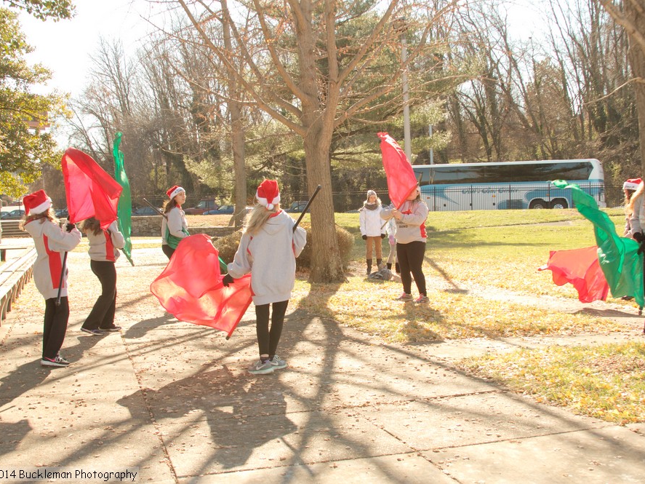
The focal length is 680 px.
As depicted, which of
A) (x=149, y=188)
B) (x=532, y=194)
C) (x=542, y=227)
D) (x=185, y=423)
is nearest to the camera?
(x=185, y=423)

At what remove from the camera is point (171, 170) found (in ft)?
199

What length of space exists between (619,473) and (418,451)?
1109 mm

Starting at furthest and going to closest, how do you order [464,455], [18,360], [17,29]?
[17,29] → [18,360] → [464,455]

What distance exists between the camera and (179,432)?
179 inches

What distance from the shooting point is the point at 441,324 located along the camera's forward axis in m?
7.85

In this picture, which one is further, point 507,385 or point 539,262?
point 539,262

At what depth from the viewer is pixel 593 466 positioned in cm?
374

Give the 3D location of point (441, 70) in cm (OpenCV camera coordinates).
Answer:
(379, -546, 2170)

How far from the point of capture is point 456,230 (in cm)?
2767

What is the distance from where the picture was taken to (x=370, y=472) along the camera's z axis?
3772 millimetres

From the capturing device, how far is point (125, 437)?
176 inches

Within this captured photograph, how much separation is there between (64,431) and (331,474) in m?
1.95

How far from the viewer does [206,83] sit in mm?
12869

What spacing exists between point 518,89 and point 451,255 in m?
37.9

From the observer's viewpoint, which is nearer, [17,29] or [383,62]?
[17,29]

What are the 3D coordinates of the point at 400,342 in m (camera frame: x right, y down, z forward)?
(0.82, 1.05, 7.13)

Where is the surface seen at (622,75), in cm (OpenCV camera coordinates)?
(1896, -1054, 4268)

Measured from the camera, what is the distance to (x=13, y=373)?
20.5 feet

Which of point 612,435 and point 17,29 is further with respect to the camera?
point 17,29

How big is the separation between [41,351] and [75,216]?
1441 millimetres

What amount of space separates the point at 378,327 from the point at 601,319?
8.84ft

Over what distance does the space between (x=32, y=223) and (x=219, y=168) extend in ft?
73.7
